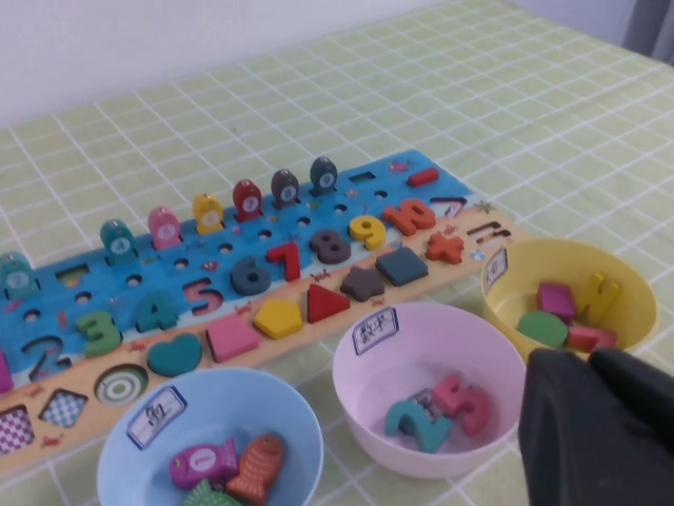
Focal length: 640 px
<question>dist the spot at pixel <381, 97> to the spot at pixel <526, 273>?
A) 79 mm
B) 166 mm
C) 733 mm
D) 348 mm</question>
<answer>D)</answer>
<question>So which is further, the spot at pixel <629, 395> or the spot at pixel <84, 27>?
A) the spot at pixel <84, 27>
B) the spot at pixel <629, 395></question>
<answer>A)</answer>
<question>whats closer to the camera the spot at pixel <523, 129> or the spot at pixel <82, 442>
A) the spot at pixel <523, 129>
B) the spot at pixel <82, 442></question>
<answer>B)</answer>
